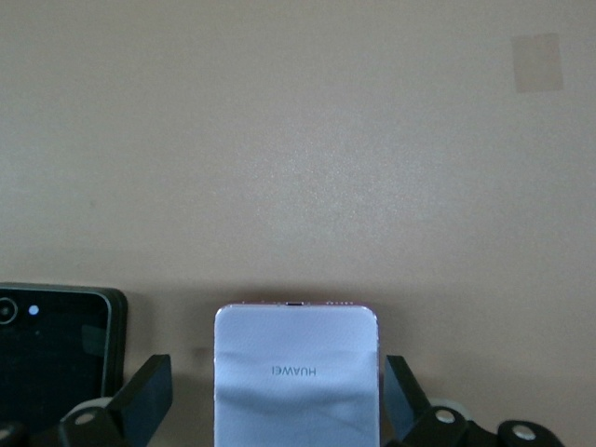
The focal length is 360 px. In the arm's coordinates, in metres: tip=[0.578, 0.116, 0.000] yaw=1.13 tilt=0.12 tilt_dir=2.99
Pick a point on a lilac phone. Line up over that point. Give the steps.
Lilac phone: at (296, 372)
Where the gripper would land: (278, 364)
Gap right in the picture ≈ 0.009 m
Gap up in the picture ≈ 0.001 m
Picture right, in the arm's axes = (cos(yaw), sin(yaw)) = (cos(1.13), sin(1.13)) = (0.427, 0.904)
Picture up, in the arm's axes = (-sin(yaw), cos(yaw)) = (-0.904, 0.427)
Move = gap right × picture right + gap up × picture up = 0.009 × (0.427, 0.904) + 0.001 × (-0.904, 0.427) = (0.003, 0.009) m
Goal = tip + move = (0.578, 0.116) + (0.003, 0.009) = (0.581, 0.125) m
Length of the move = √(0.003² + 0.009²) = 0.009 m
Lined up already (within 0.02 m)? 0.009 < 0.02, so yes
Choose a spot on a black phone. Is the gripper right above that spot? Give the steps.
Black phone: at (56, 353)
Where the gripper would land: (278, 364)
Gap right in the picture ≈ -0.105 m
Gap up in the picture ≈ 0.005 m
Picture right, in the arm's axes = (cos(yaw), sin(yaw)) = (cos(1.13), sin(1.13)) = (0.427, 0.904)
Picture up, in the arm's axes = (-sin(yaw), cos(yaw)) = (-0.904, 0.427)
Move = gap right × picture right + gap up × picture up = -0.105 × (0.427, 0.904) + 0.005 × (-0.904, 0.427) = (-0.049, -0.093) m
Goal = tip + move = (0.578, 0.116) + (-0.049, -0.093) = (0.529, 0.023) m
Length of the move = √((-0.049)² + (-0.093)²) = 0.105 m
Lined up (within 0.02 m)? 0.105 ≥ 0.02, so no
